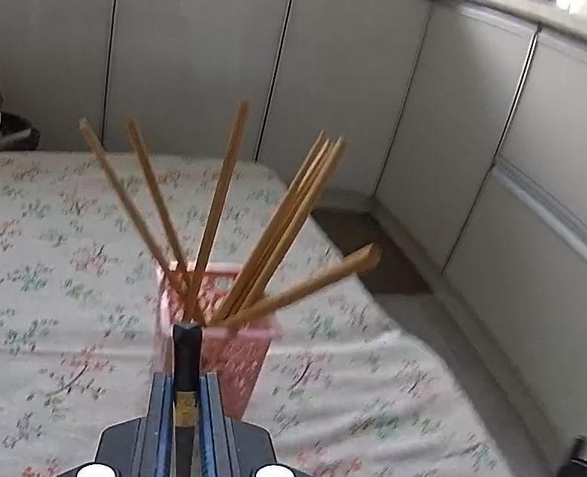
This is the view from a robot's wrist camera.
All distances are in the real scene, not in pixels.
pixel 29,195–pixel 428,285 distance: 1.011 metres
distance camera to pixel 147,323: 0.398 metres
Euclidean pixel 35,195–pixel 147,323: 0.257 metres
